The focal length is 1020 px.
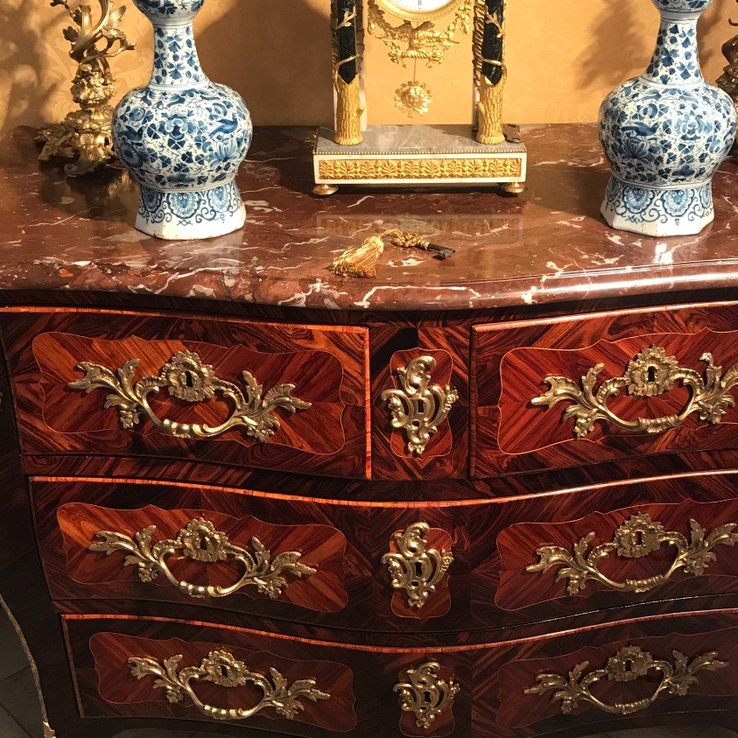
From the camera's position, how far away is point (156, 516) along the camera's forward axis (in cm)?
163

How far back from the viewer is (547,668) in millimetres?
1709

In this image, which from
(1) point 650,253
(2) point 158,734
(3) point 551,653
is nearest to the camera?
(1) point 650,253

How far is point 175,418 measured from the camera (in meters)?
1.52

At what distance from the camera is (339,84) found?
63.6 inches

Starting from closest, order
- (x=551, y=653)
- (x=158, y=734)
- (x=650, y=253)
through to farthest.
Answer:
1. (x=650, y=253)
2. (x=551, y=653)
3. (x=158, y=734)

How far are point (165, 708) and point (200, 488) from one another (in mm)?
489

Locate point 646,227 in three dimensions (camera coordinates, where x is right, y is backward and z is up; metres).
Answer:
(0.41, -1.48, 0.21)

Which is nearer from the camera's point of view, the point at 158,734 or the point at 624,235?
the point at 624,235

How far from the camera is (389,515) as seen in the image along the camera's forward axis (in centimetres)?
154

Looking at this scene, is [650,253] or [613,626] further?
[613,626]

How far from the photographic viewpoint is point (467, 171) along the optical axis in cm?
162

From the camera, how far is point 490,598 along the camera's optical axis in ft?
5.29

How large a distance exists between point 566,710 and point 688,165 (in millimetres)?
938

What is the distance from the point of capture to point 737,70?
1711mm

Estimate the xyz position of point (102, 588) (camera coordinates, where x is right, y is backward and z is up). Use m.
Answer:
(-0.43, -1.70, -0.36)

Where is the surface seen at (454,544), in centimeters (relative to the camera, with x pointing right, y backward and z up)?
(13, -156, -27)

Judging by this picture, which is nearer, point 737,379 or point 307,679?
point 737,379

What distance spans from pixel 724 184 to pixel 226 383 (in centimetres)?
87

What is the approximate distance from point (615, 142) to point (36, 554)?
1114mm

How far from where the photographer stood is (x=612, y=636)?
1.70 metres

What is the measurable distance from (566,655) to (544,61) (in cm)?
109

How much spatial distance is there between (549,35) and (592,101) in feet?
0.50
